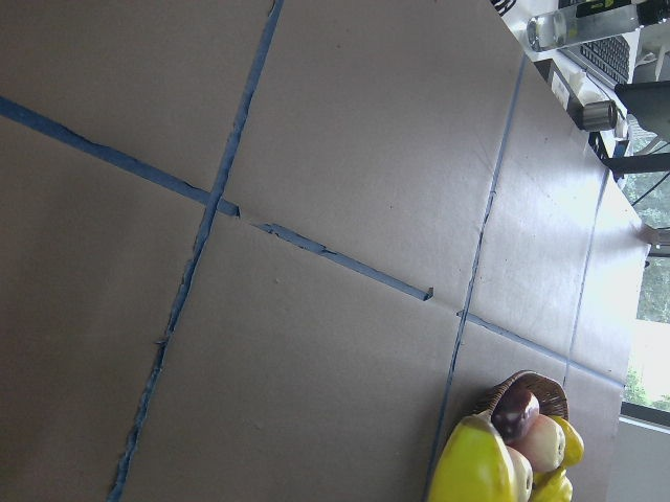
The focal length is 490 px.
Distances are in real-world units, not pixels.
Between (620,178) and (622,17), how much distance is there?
409 mm

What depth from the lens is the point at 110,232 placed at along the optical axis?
319mm

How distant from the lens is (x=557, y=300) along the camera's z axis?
0.850 m

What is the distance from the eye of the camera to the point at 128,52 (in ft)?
1.050

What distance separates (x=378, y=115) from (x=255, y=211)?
0.592 feet

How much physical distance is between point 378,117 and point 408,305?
0.685 ft

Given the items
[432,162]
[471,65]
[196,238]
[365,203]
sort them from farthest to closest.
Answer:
1. [471,65]
2. [432,162]
3. [365,203]
4. [196,238]

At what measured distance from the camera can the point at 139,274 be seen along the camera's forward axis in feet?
1.096

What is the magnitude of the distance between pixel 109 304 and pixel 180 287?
51 millimetres

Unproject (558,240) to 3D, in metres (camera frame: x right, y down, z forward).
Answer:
(0.383, -0.024, 0.838)

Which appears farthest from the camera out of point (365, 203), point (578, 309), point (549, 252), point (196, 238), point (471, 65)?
point (578, 309)

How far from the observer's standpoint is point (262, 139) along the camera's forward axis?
1.306 ft

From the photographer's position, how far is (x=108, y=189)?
317mm

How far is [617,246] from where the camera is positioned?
3.506ft

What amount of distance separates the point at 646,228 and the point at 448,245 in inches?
35.19

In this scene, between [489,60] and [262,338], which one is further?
[489,60]

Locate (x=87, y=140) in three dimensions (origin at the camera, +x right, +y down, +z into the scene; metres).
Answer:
(-0.156, -0.071, 0.306)

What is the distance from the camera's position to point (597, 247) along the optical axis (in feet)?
3.200

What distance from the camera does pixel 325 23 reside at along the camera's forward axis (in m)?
0.438

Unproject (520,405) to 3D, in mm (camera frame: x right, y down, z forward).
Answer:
(245, 200, 643)

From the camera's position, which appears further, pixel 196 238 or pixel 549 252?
pixel 549 252

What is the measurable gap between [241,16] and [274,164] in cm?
11.6

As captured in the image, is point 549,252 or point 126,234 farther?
point 549,252
